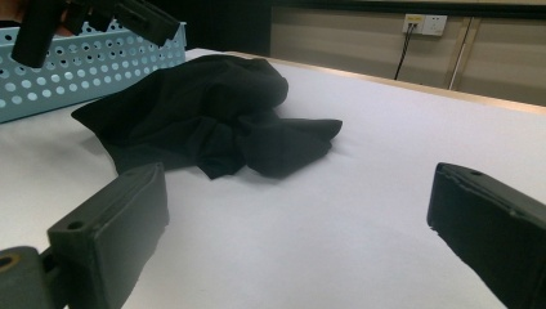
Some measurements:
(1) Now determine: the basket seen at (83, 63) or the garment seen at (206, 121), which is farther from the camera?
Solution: basket
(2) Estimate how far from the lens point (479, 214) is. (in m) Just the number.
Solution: 0.071
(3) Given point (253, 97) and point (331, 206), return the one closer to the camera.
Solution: point (331, 206)
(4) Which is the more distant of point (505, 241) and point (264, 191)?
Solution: point (264, 191)
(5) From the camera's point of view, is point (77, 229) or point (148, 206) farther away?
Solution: point (148, 206)
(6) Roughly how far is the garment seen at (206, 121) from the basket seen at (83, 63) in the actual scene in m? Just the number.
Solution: 0.234
